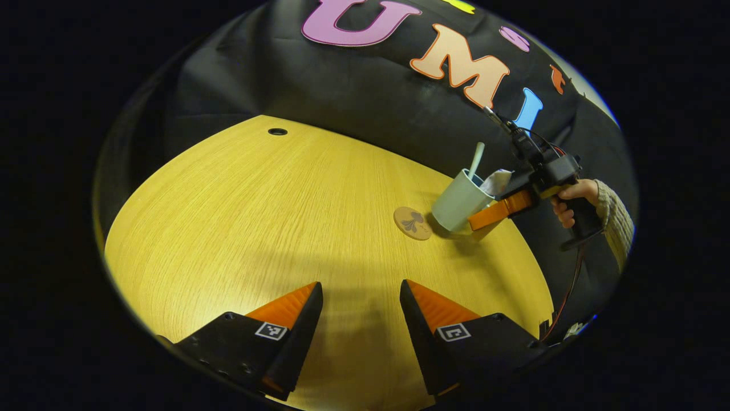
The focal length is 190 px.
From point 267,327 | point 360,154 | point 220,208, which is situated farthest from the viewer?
point 360,154

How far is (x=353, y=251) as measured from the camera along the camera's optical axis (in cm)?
23.2

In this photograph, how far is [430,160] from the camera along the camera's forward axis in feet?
2.02

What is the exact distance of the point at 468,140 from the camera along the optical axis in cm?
55.0

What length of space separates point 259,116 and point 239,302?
59.4 cm

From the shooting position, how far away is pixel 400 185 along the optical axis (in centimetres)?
43.1

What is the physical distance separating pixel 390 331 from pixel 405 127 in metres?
0.59

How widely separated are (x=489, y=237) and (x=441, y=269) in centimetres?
26.6

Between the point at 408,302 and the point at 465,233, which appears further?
the point at 465,233

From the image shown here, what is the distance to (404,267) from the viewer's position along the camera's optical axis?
243 millimetres

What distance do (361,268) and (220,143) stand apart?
39.2 cm

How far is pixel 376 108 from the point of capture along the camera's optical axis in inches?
19.02

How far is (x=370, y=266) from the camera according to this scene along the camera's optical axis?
0.22m

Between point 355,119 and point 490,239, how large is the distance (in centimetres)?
56.9

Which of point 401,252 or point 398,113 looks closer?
point 401,252

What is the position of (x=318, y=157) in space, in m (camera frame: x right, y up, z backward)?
(-0.104, 0.125, -0.382)

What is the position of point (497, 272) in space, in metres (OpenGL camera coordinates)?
(0.298, -0.168, -0.309)

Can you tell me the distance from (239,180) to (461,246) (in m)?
0.43

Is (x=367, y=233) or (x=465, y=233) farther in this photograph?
(x=465, y=233)

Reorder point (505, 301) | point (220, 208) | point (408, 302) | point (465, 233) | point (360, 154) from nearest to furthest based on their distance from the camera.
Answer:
point (408, 302) → point (220, 208) → point (505, 301) → point (465, 233) → point (360, 154)

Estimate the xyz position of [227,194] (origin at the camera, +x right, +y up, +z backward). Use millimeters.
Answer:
(-196, 21, -205)

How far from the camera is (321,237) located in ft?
0.75

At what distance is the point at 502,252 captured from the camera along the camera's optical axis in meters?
0.39
